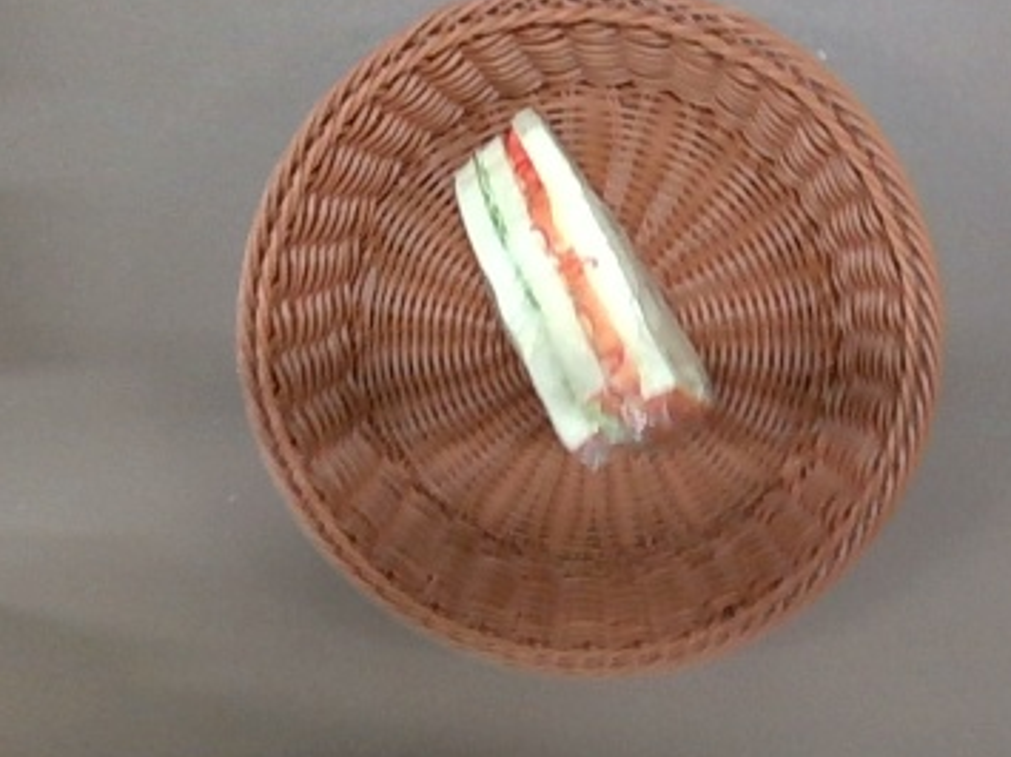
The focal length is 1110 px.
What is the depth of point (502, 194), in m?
0.447
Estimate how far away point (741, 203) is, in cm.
48.4
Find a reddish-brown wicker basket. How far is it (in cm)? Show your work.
Position in the image: (761, 194)
Edges: (343, 80), (837, 573)
Apparent span = √((837 − 343)² + (573 − 80)²) = 698 px
Physical span ≈ 29.0 cm
Depth = focal length × physical span ÷ apparent span = 1110 × 29.0 ÷ 698 = 46.1 cm
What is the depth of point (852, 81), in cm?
48.6
